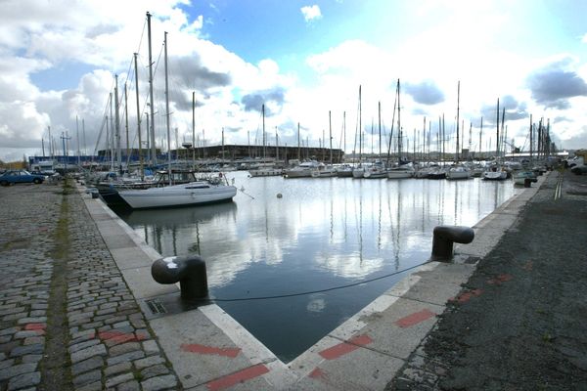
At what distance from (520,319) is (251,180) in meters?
63.3

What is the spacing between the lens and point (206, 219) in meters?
22.1

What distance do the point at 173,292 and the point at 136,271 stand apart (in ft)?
5.99

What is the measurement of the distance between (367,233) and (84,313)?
11862 mm

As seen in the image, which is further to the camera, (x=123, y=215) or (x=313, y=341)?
(x=123, y=215)

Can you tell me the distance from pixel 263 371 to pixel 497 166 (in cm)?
6697

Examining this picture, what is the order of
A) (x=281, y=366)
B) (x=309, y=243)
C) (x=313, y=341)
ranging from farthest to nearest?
(x=309, y=243), (x=313, y=341), (x=281, y=366)

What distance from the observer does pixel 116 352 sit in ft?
14.6

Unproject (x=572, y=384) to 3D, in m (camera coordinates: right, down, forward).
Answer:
(2.73, 1.85, 3.76)

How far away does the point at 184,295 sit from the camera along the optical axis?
639 cm

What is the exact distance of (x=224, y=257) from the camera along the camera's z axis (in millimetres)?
12039

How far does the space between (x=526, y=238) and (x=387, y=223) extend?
7577 mm

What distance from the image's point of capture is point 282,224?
19.0 m

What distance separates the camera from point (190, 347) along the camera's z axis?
4.63 meters

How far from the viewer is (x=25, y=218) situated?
1656cm

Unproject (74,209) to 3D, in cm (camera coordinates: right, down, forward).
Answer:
(-1149, 75, 2019)

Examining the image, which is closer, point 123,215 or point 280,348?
point 280,348

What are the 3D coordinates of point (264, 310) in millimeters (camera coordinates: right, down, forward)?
(-554, 2208, 7379)

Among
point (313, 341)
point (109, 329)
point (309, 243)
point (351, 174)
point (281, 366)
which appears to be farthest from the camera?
point (351, 174)

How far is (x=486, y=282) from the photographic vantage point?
695 cm

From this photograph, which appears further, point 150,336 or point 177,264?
point 177,264

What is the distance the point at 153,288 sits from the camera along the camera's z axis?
6836mm

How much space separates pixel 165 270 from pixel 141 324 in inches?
38.3
